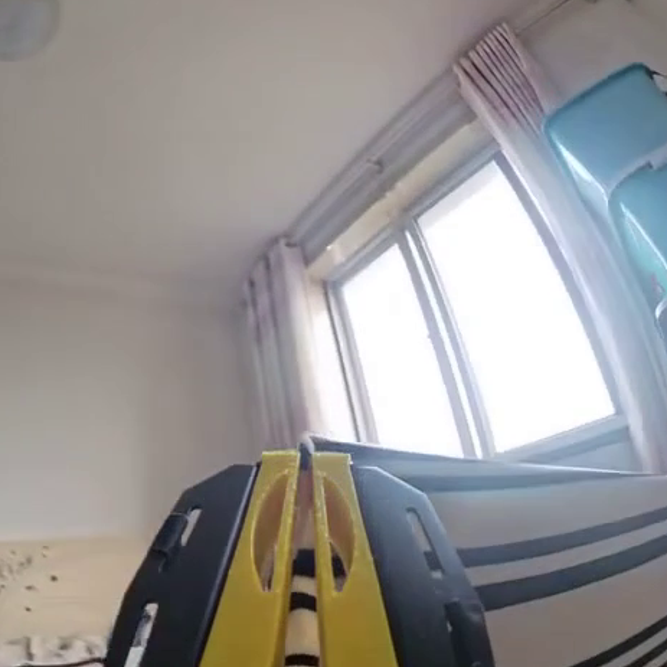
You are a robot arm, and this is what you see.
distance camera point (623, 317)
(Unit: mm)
Roughly 1335mm
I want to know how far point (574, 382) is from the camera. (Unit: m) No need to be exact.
Roughly 1.75m
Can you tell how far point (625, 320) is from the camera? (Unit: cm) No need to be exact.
Roughly 132cm
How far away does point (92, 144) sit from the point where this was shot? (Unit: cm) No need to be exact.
Roughly 225cm
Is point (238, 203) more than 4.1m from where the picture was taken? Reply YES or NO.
NO
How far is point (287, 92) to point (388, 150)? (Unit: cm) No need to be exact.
Roughly 74cm
